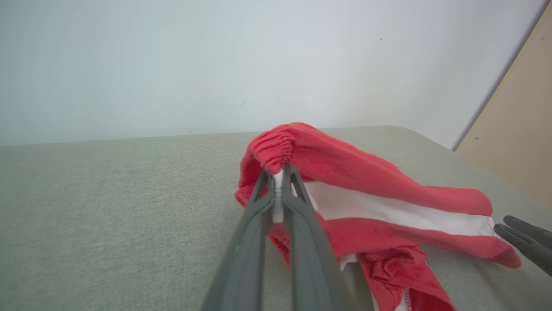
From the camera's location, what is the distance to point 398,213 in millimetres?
184

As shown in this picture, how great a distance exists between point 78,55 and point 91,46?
0.095 feet

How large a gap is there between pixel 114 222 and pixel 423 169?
1.502ft

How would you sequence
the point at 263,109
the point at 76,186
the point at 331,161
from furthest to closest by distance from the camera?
the point at 263,109
the point at 76,186
the point at 331,161

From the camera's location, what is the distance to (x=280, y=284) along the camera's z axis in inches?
6.61

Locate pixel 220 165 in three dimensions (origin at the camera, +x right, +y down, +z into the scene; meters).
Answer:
(-0.078, 0.001, 0.286)

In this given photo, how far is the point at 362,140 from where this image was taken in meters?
0.447

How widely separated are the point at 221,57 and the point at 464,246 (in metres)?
0.529

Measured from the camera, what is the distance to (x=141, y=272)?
0.504 ft

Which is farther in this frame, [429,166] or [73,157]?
[429,166]

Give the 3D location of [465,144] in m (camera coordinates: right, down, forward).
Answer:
(0.982, -0.109, 1.055)

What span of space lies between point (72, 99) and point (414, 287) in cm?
61.7

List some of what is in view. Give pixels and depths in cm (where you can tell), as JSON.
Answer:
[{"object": "tan panel", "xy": [517, 129]}, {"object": "shorts", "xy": [276, 149], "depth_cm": 10.9}]

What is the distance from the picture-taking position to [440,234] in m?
0.201

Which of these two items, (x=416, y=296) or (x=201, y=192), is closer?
(x=416, y=296)

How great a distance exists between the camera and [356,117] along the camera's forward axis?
0.729 m

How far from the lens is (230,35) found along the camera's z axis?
45.5 cm

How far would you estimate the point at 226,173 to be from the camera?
0.272 meters
